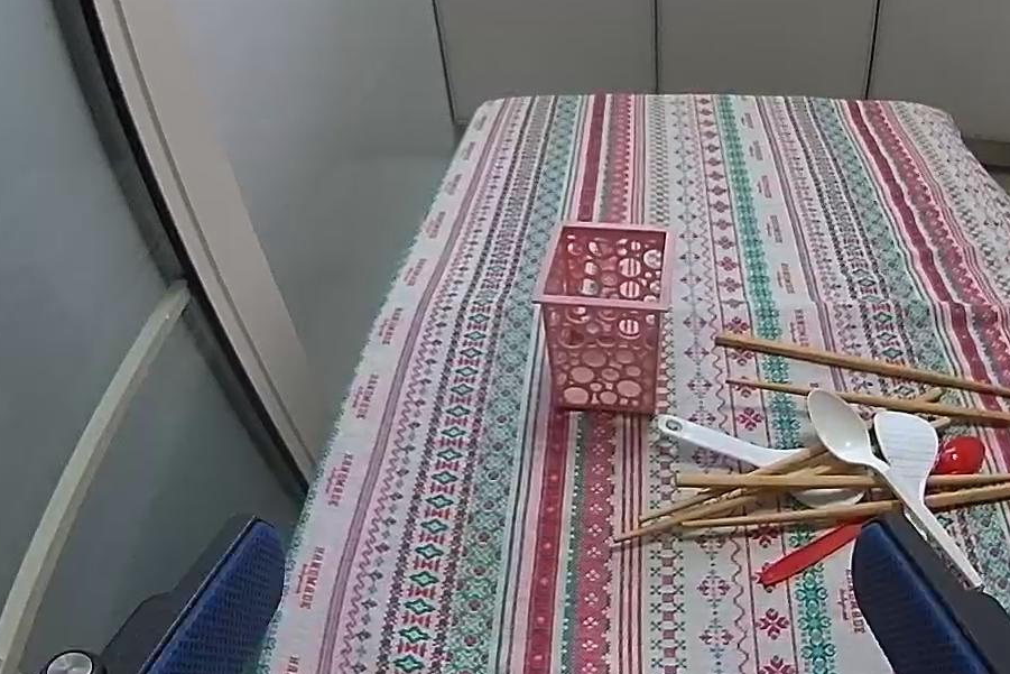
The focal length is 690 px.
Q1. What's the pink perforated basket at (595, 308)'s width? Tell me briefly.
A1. About 7.1 cm across.

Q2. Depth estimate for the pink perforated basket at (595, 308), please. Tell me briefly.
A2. Somewhere near 38.9 cm.

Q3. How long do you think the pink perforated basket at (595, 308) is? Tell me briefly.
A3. I'd say 12.1 cm.

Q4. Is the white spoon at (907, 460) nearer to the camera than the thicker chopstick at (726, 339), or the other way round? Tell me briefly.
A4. The white spoon is closer to the camera.

